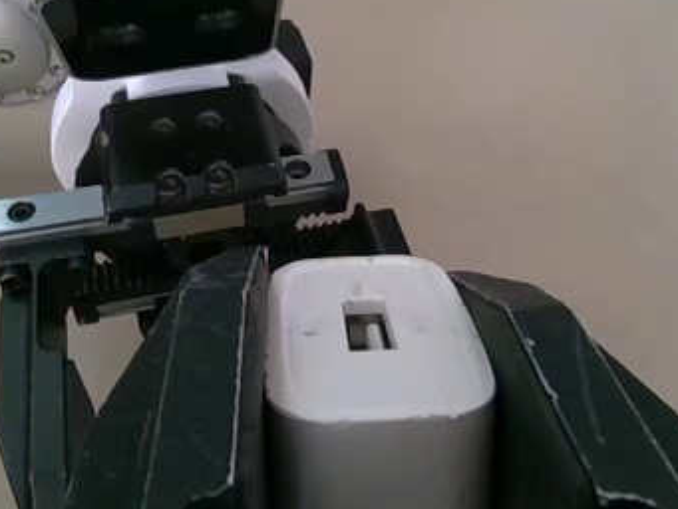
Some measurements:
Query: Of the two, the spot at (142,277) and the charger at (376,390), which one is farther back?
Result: The spot at (142,277).
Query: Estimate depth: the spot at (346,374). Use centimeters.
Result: 7.6 centimetres.
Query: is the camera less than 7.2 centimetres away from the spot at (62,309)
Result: No.
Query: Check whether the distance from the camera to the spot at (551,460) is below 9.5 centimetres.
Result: Yes.
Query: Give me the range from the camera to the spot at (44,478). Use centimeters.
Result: 13.0 centimetres.
